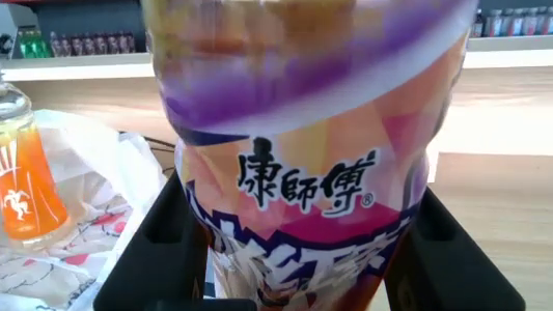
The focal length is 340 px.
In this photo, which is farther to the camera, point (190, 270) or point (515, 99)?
point (515, 99)

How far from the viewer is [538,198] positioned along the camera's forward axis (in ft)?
1.273

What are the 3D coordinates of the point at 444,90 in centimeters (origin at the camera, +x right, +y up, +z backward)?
(3.2, 1.2, -6.5)

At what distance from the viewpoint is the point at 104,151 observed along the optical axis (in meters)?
0.388

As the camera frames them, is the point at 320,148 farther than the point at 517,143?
No

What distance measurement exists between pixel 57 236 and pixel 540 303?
0.469 metres

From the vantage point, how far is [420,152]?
2.78 inches

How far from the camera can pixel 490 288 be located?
0.070 meters

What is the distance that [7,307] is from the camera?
0.292m

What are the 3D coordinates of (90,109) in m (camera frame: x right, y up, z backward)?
(-0.342, 0.085, -0.613)

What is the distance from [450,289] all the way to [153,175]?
1.174ft

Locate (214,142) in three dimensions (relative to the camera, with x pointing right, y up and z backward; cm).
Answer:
(-1.2, 0.2, -6.4)

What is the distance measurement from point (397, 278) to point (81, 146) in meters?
0.407

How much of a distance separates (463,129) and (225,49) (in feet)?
1.622

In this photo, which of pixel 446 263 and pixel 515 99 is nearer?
pixel 446 263

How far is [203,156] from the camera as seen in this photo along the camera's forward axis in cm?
6.8

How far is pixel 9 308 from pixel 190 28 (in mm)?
358

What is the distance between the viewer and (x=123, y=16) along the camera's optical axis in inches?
73.40

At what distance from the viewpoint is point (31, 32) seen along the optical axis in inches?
76.77

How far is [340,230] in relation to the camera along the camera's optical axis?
0.071 m

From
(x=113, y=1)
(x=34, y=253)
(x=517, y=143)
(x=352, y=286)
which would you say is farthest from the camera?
(x=113, y=1)

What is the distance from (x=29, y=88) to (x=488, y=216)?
748mm

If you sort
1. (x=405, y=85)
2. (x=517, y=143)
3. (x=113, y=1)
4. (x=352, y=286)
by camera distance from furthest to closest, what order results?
(x=113, y=1), (x=517, y=143), (x=352, y=286), (x=405, y=85)
